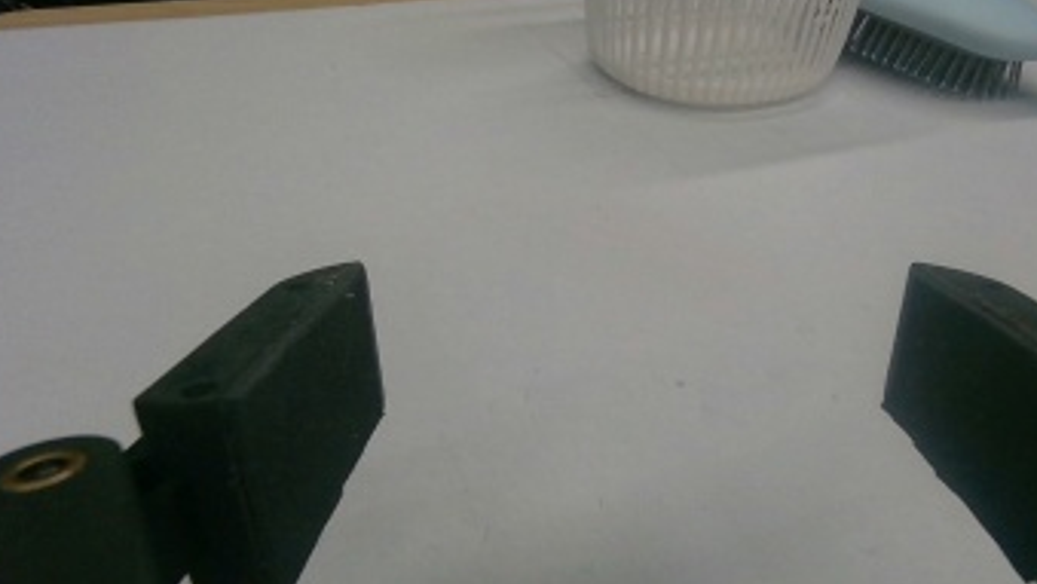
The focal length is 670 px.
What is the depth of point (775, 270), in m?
0.22
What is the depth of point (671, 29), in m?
0.28
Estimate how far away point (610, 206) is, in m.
0.24
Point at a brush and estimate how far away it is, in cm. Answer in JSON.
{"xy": [952, 32], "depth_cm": 31.5}
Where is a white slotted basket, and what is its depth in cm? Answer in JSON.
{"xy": [705, 41], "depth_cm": 28.0}
